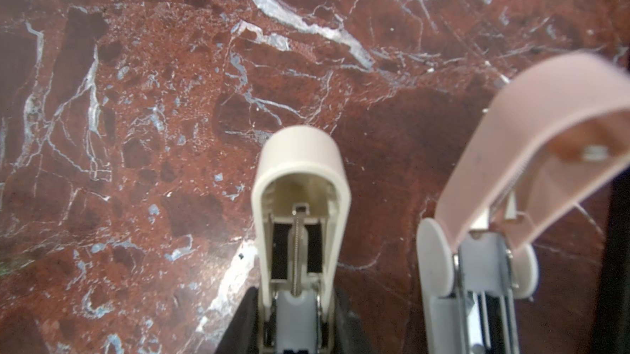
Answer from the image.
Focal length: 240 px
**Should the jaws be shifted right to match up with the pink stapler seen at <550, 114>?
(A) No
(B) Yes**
(B) Yes

